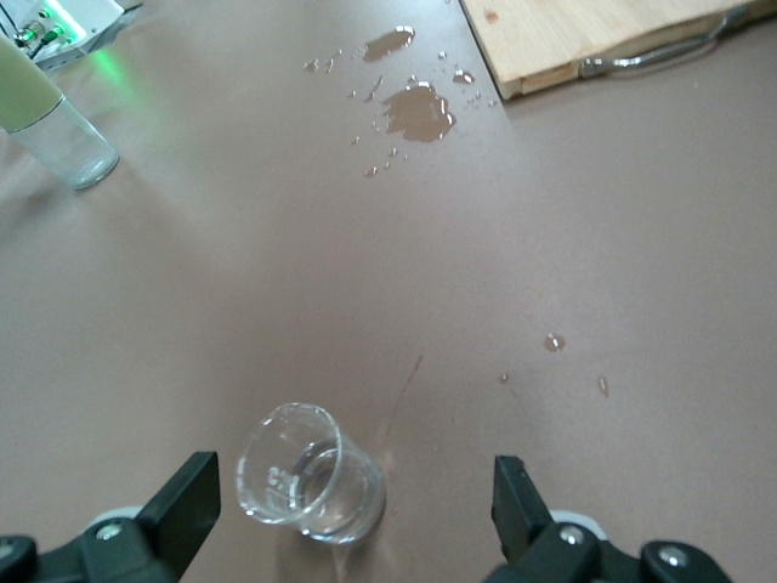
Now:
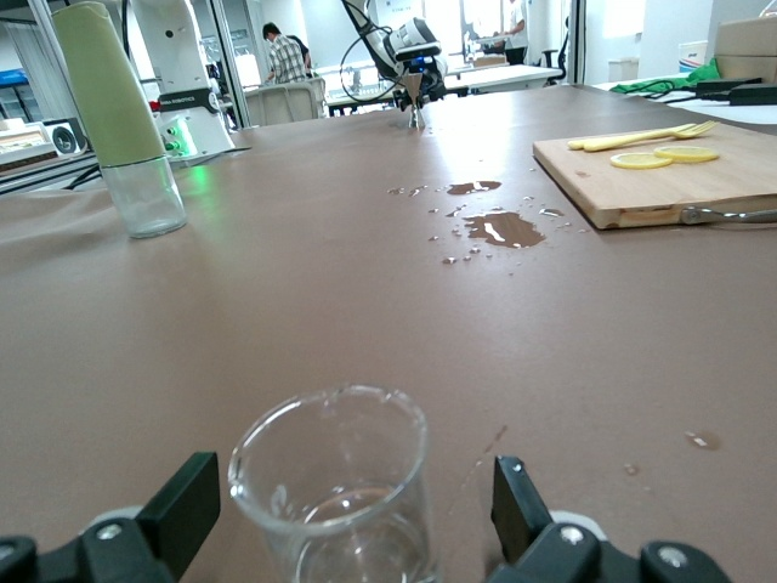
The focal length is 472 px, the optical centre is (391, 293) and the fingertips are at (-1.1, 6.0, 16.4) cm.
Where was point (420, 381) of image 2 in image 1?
[356, 324]
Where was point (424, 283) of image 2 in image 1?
[351, 208]
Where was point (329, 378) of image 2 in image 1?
[286, 335]
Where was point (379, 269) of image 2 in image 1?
[311, 194]
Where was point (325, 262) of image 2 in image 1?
[263, 193]
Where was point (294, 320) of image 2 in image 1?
[249, 273]
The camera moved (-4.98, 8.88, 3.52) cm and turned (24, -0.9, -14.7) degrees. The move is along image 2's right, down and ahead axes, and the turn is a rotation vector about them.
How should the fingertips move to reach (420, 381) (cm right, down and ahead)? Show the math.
Same point in image 1: (356, 324)
Lens distortion: small
Without the rotation = (356, 324) rotated by (-24, 0.9, 14.7) degrees = (325, 528)
Shift in y = 528 − 381 = 147 px
Pixels from centre = 528 − 293 = 235 px
Depth = (focal length × move down − pixels from centre × move ahead) ÷ shift = (472 × 8.88 − 235 × 3.52) ÷ 147 = (4191.36 − 827.2) ÷ 147 = 3364.16 ÷ 147 = 22.9 cm
Right of the camera = (x − centre x) × depth ÷ focal length = (420 − 391) × 22.9 ÷ 472 = 1.4 cm
Down from the camera = (y − centre y) × depth ÷ focal length = (381 − 293) × 22.9 ÷ 472 = 4.3 cm
From the fingertips = (right, down, depth) − fingertips = (1.4, 4.3, 22.9) − (-1.1, 6.0, 16.4) = (2.5, -1.7, 6.5) cm
Would the fingertips close on that exact spot? no
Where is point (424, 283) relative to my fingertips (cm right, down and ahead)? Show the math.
Same point in image 1: (351, 208)
Lens distortion: small
Without the rotation = (351, 208) rotated by (-24, 0.9, 14.7) degrees = (355, 400)
Shift in y = 400 − 283 = 117 px
Pixels from centre = 400 − 293 = 107 px
Depth = (focal length × move down − pixels from centre × move ahead) ÷ shift = (472 × 8.88 − 107 × 3.52) ÷ 117 = (4191.36 − 376.64) ÷ 117 = 3814.72 ÷ 117 = 32.6 cm
Right of the camera = (x − centre x) × depth ÷ focal length = (424 − 391) × 32.6 ÷ 472 = 2.3 cm
Down from the camera = (y − centre y) × depth ÷ focal length = (283 − 293) × 32.6 ÷ 472 = -0.7 cm
From the fingertips = (right, down, depth) − fingertips = (2.3, -0.7, 32.6) − (-1.1, 6.0, 16.4) = (3.4, -6.7, 16.2) cm
Would the fingertips close on that exact spot? no
